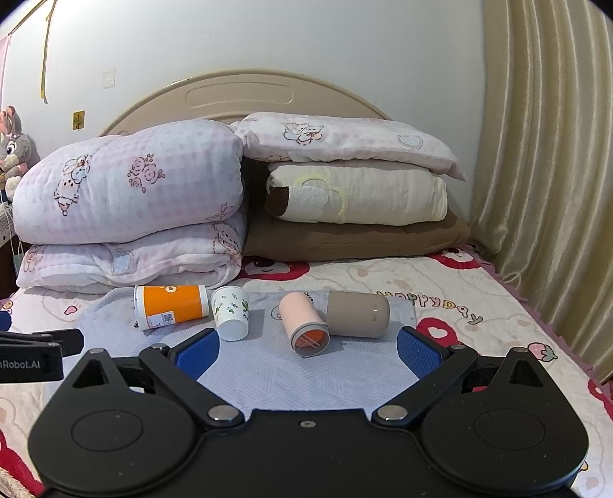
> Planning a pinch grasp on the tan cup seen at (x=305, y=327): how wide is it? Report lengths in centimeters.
Around 5.8 cm
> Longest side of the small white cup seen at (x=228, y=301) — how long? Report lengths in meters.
Around 0.099 m
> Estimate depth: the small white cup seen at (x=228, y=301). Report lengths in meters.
Around 0.473 m
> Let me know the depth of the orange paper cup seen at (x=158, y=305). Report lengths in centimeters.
Around 45.2 cm
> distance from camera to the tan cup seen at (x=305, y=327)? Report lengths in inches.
Around 16.7 in
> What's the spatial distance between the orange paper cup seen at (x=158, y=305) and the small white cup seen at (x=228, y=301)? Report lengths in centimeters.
Around 13.0 cm
